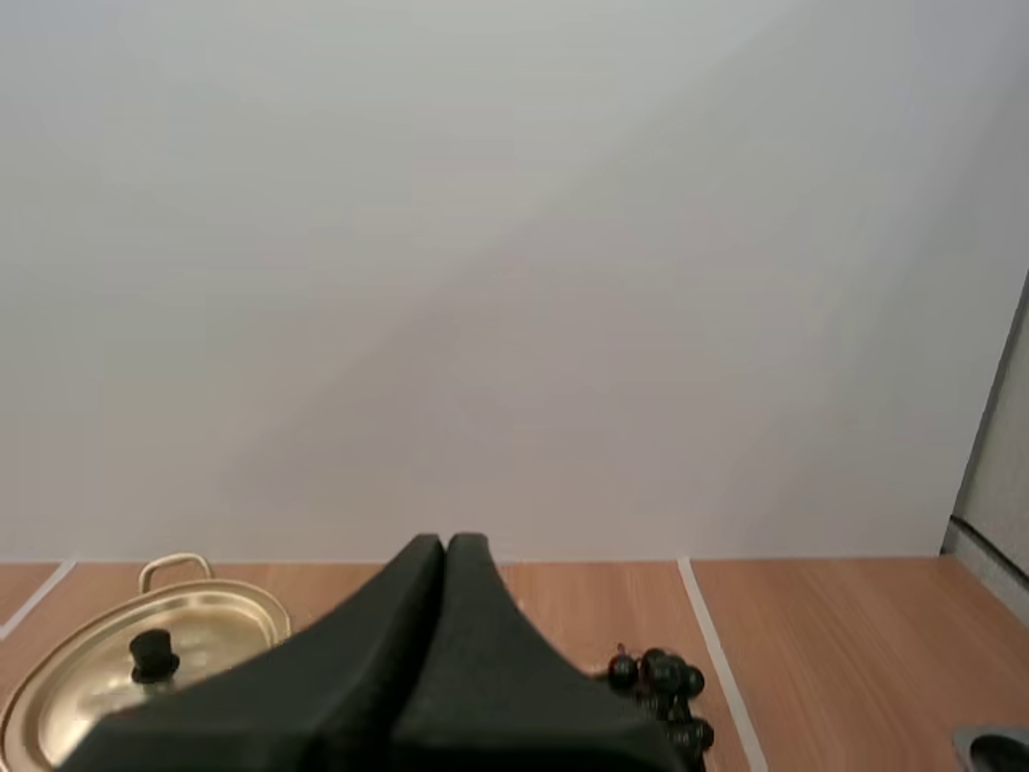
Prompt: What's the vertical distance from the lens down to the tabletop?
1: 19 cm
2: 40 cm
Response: 2

